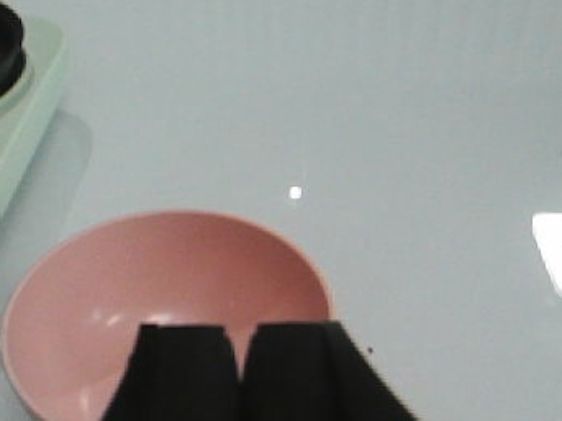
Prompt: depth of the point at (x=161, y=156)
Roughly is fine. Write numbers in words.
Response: fifty-three centimetres

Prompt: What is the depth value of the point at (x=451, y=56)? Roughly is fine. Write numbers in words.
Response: sixty-six centimetres

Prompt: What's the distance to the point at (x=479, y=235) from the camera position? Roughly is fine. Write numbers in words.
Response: forty-eight centimetres

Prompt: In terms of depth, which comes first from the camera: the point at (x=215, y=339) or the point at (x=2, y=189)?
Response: the point at (x=215, y=339)

